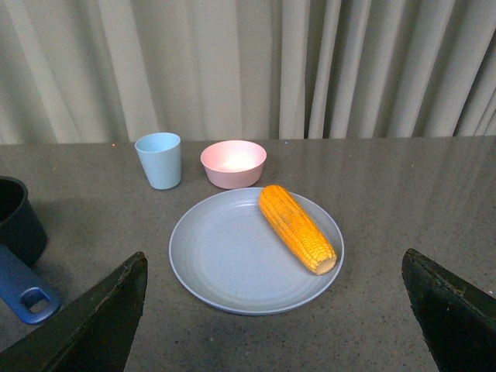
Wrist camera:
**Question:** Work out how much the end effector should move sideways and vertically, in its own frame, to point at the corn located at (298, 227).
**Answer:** 0.055 m to the right; 0.169 m down

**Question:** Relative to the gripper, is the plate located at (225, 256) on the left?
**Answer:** yes

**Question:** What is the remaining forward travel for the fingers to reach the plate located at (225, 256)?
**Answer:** 0.236 m

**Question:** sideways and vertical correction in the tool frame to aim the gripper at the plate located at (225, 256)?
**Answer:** 0.038 m to the left; 0.213 m down

